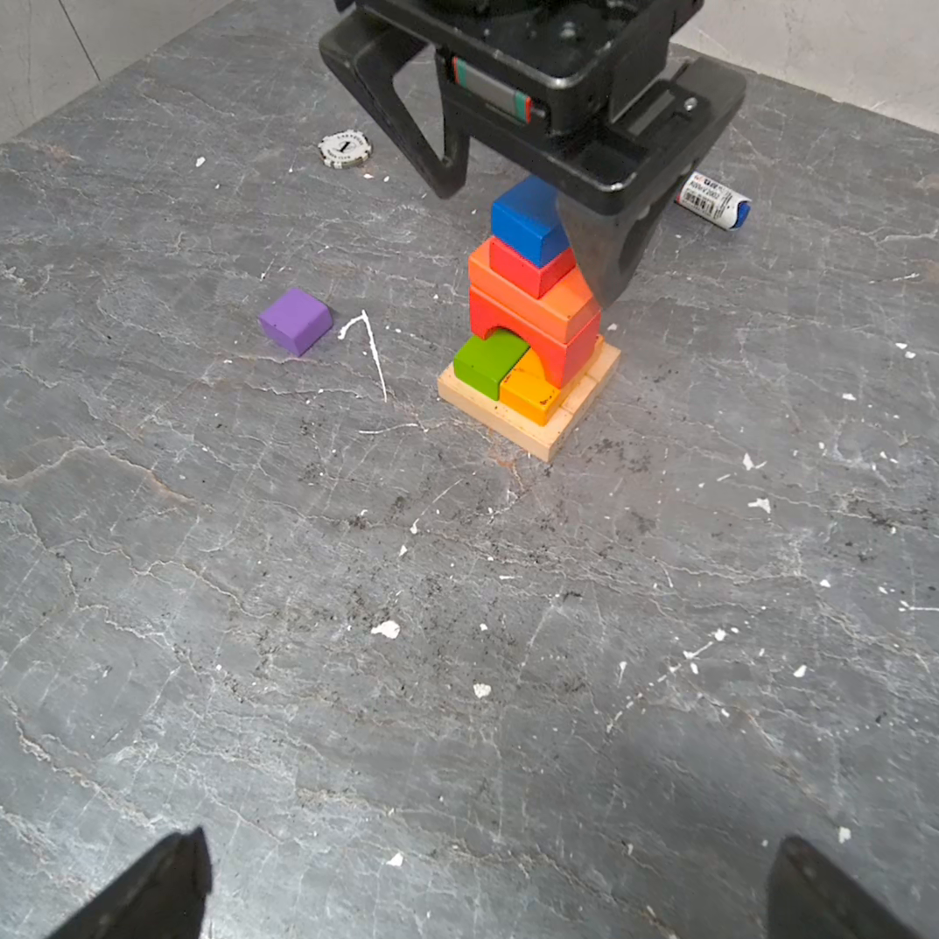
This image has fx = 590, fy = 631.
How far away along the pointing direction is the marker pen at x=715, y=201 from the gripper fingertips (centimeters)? 36.7cm
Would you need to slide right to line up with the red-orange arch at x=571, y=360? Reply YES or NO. YES
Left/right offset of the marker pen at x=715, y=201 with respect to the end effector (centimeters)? right 15.4cm
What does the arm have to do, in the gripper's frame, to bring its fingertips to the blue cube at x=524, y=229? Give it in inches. right 0.8in; up 3.1in; forward 8.3in
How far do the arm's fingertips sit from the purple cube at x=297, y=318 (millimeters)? 319mm
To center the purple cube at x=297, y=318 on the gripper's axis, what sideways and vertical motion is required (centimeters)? left 10.6cm; up 3.3cm
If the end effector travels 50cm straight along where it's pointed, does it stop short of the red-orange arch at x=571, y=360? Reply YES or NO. NO
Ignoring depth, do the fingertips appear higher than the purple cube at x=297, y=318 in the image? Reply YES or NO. NO
